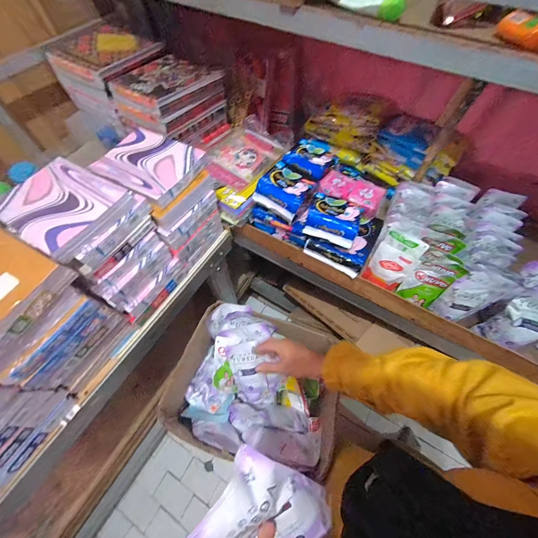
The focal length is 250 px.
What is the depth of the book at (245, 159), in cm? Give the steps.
Opposite edges: (216, 181), (270, 137)
Actual span ~ 21.3 cm
Apparent span = sqrt((270 - 216)**2 + (181 - 137)**2) = 70 px
Distance from the camera = focal length * actual span / apparent span = 250 * 21.3 / 70 = 76.1 cm
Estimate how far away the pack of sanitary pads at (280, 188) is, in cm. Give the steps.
Opposite edges: (260, 178), (303, 205)
Actual span ~ 13.2 cm
Apparent span = sqrt((303 - 260)**2 + (205 - 178)**2) = 51 px
Distance from the camera = focal length * actual span / apparent span = 250 * 13.2 / 51 = 64.7 cm
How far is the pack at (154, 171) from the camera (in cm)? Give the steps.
Opposite edges: (90, 167), (206, 158)
Actual span ~ 25.8 cm
Apparent span = sqrt((206 - 90)**2 + (167 - 158)**2) = 116 px
Distance from the camera = focal length * actual span / apparent span = 250 * 25.8 / 116 = 55.6 cm
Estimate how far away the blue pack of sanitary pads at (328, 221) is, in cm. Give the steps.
Opposite edges: (303, 214), (359, 233)
Actual span ~ 14.1 cm
Apparent span = sqrt((359 - 303)**2 + (233 - 214)**2) = 59 px
Distance from the camera = focal length * actual span / apparent span = 250 * 14.1 / 59 = 59.7 cm
